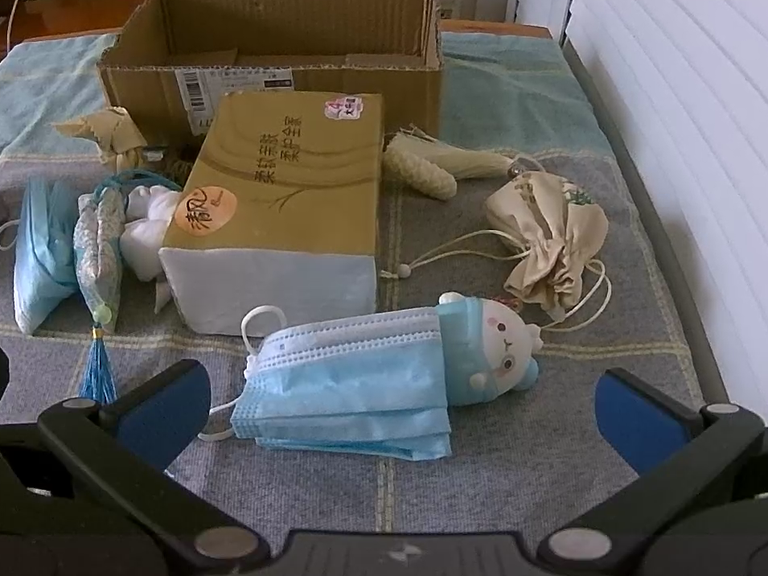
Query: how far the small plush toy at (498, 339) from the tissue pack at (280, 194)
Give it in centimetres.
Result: 11.8 cm
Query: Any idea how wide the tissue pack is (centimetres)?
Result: 9.4 cm
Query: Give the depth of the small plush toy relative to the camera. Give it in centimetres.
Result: 24.2 cm
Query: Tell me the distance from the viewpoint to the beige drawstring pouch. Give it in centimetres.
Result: 29.6 cm
